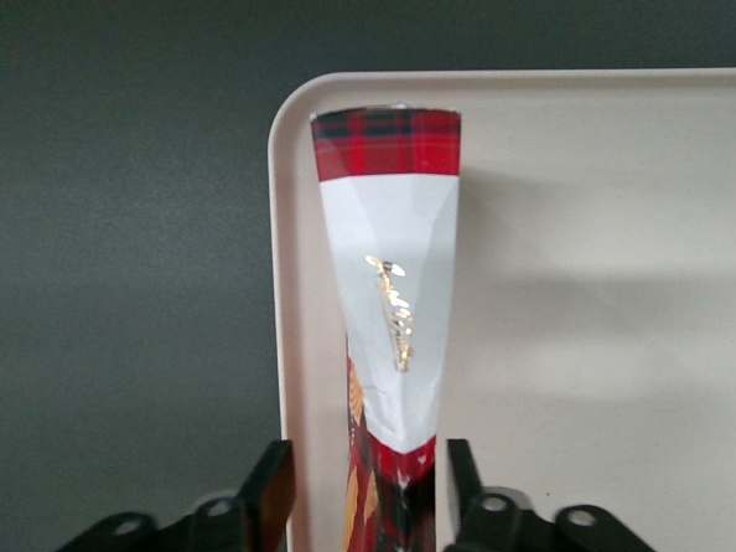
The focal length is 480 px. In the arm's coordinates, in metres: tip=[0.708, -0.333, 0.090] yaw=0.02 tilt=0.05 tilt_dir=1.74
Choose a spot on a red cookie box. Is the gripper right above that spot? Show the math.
Red cookie box: at (385, 285)
Where the gripper would land: (364, 458)
Offset right in the picture ≈ 0.009 m
Offset up in the picture ≈ 0.061 m
Picture right, in the arm's axes = (cos(yaw), sin(yaw)) = (cos(0.02), sin(0.02)) = (1.000, 0.020)
Picture up, in the arm's axes = (-sin(yaw), cos(yaw)) = (-0.020, 1.000)
Move = offset right × picture right + offset up × picture up = 0.009 × (1.000, 0.020) + 0.061 × (-0.020, 1.000) = (0.008, 0.061) m
Target = tip + move = (0.708, -0.333) + (0.008, 0.061) = (0.716, -0.272) m
Length of the move = √(0.008² + 0.061²) = 0.062 m
Lined up (within 0.02 m)? 0.062 ≥ 0.02, so no
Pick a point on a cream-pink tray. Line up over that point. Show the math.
Cream-pink tray: at (618, 311)
Where the gripper would land: (364, 458)
Offset right in the picture ≈ 0.120 m
Offset up in the picture ≈ 0.039 m
Picture right, in the arm's axes = (cos(yaw), sin(yaw)) = (cos(0.02), sin(0.02)) = (1.000, 0.020)
Picture up, in the arm's axes = (-sin(yaw), cos(yaw)) = (-0.020, 1.000)
Move = offset right × picture right + offset up × picture up = 0.120 × (1.000, 0.020) + 0.039 × (-0.020, 1.000) = (0.119, 0.041) m
Target = tip + move = (0.708, -0.333) + (0.119, 0.041) = (0.827, -0.292) m
Length of the move = √(0.119² + 0.041²) = 0.126 m
Already lined up (within 0.02 m)? 0.126 ≥ 0.02, so no
